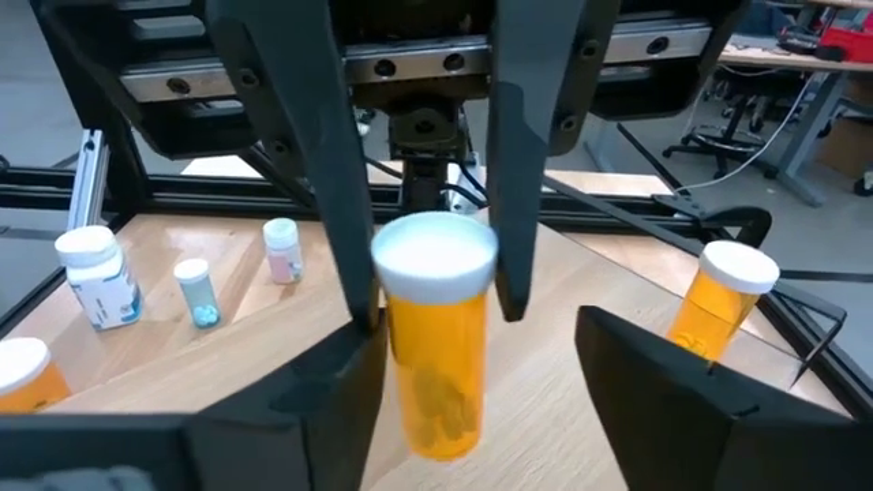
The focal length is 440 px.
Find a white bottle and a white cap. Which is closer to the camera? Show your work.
White bottle: at (101, 281), depth ≈ 36.5 cm
White cap: at (734, 263), depth ≈ 16.9 cm
Depths: 16.9 < 36.5
Answer: white cap
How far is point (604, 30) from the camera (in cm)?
10.8
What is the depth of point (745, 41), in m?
2.353
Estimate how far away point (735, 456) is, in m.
0.056
